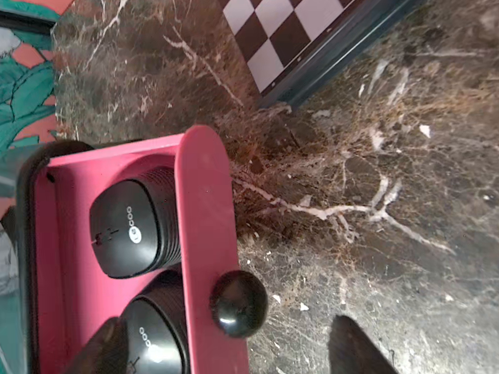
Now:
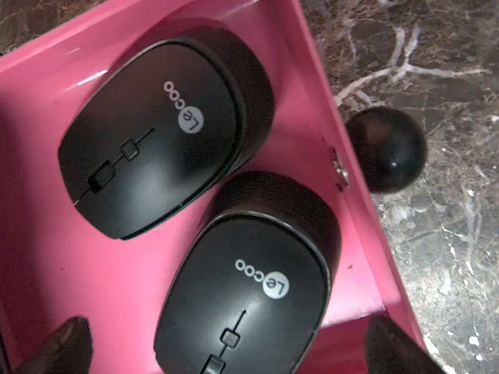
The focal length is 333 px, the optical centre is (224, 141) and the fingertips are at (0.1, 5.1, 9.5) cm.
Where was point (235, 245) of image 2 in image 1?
[140, 317]
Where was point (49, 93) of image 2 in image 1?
[96, 170]
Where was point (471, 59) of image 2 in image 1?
[440, 233]
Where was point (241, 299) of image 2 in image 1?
[138, 349]
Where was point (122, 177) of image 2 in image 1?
[107, 245]
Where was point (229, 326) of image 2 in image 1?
[132, 361]
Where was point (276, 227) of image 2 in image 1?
[163, 320]
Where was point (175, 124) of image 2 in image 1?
[128, 233]
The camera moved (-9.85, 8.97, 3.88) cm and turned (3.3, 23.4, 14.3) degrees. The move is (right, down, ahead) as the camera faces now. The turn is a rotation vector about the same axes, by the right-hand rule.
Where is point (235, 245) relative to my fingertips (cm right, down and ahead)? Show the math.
In image 1: (140, 317)
Lens distortion: small
Without the rotation = (140, 317) rotated by (-3.3, -23.4, -14.3) degrees = (29, 417)
Parallax in x = 29 - 235 = -206 px
Pixels from centre = 29 - 224 = -195 px
Depth = (focal length * move right - pixels from centre * move ahead) / parallax = (333 * (-9.85) - (-195) * 3.88) / (-206) = (-3280.05 - (-756.6)) / (-206) = -2523.45 / (-206) = 12.2 cm
Right of the camera ≈ 0.4 cm
Down from the camera ≈ 3.5 cm
From the fingertips = (right, down, depth) - fingertips = (0.4, 3.5, 12.2) - (0.1, 5.1, 9.5) = (0.3, -1.6, 2.7) cm
Between the fingers? no
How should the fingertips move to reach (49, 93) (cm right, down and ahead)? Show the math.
In image 1: (96, 170)
Lens distortion: small
Without the rotation = (96, 170) rotated by (-3.3, -23.4, -14.3) degrees = (-84, 262)
Parallax in y = 262 - 93 = 169 px
Pixels from centre = 262 - 141 = 121 px
Depth = (focal length * move down - pixels from centre * move ahead) / parallax = (333 * 8.97 - 121 * 3.88) / 169 = (2987.01 - 469.48) / 169 = 2517.53 / 169 = 14.9 cm
Right of the camera ≈ -7.8 cm
Down from the camera ≈ -2.0 cm
From the fingertips = (right, down, depth) - fingertips = (-7.8, -2.0, 14.9) - (0.1, 5.1, 9.5) = (-7.9, -7.1, 5.4) cm
Between the fingers? no
